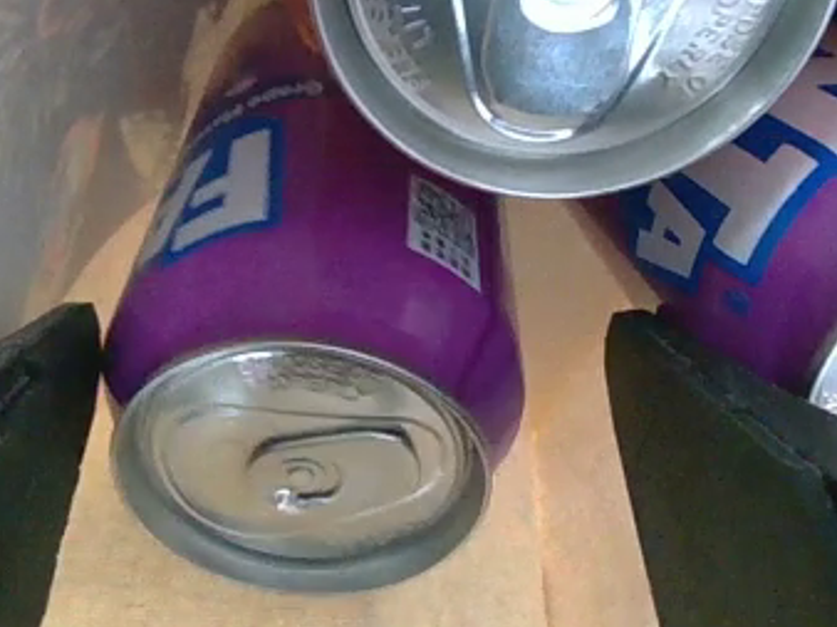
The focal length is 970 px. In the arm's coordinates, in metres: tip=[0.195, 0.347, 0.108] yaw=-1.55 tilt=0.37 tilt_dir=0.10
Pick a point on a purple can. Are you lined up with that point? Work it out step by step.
Purple can: pixel (335, 266)
Where the gripper would land: (356, 318)
Error right in the picture ≈ -0.002 m
Error up in the picture ≈ 0.022 m
Picture right, in the arm's axes = (cos(yaw), sin(yaw)) = (cos(-1.55), sin(-1.55)) = (0.021, -1.000)
Picture up, in the arm's axes = (-sin(yaw), cos(yaw)) = (1.000, 0.021)
Move = error right × picture right + error up × picture up = -0.002 × (0.021, -1.000) + 0.022 × (1.000, 0.021) = (0.022, 0.002) m
Goal = tip + move = (0.195, 0.347) + (0.022, 0.002) = (0.217, 0.349) m
Distance to move = √(0.022² + 0.002²) = 0.022 m
Lined up (within 0.02 m)? 0.022 ≥ 0.02, so no
